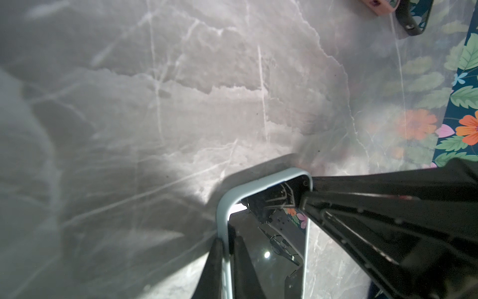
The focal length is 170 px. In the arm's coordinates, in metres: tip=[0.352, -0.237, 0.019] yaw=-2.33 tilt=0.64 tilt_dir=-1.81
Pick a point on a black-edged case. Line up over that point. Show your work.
Black-edged case: pixel (414, 31)
Spot straight below the gripper: (220, 238)
Gap right in the picture ≈ 0.255 m
Gap up in the picture ≈ 0.163 m
Picture right, in the arm's axes = (cos(yaw), sin(yaw)) = (cos(-2.33), sin(-2.33)) = (-0.688, -0.725)
Picture up, in the arm's axes = (-sin(yaw), cos(yaw)) = (0.725, -0.688)
Move = gap right · picture right + gap up · picture up = 0.255 · (-0.688, -0.725) + 0.163 · (0.725, -0.688) = (-0.057, -0.297) m
Goal = tip + move = (0.352, -0.237) + (-0.057, -0.297) = (0.295, -0.534) m
Distance to move = √((-0.057)² + (-0.297)²) = 0.302 m
Lined up already (within 0.02 m)? 0.302 ≥ 0.02, so no
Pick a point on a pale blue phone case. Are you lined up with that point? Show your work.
Pale blue phone case: pixel (260, 184)
Spot straight below the gripper: (220, 238)
Gap right in the picture ≈ 0.025 m
Gap up in the picture ≈ 0.029 m
Picture right, in the arm's axes = (cos(yaw), sin(yaw)) = (cos(-2.33), sin(-2.33)) = (-0.688, -0.725)
Picture up, in the arm's axes = (-sin(yaw), cos(yaw)) = (0.725, -0.688)
Move = gap right · picture right + gap up · picture up = 0.025 · (-0.688, -0.725) + 0.029 · (0.725, -0.688) = (0.004, -0.038) m
Goal = tip + move = (0.352, -0.237) + (0.004, -0.038) = (0.356, -0.275) m
Distance to move = √(0.004² + (-0.038)²) = 0.038 m
Lined up (within 0.02 m)? 0.038 ≥ 0.02, so no
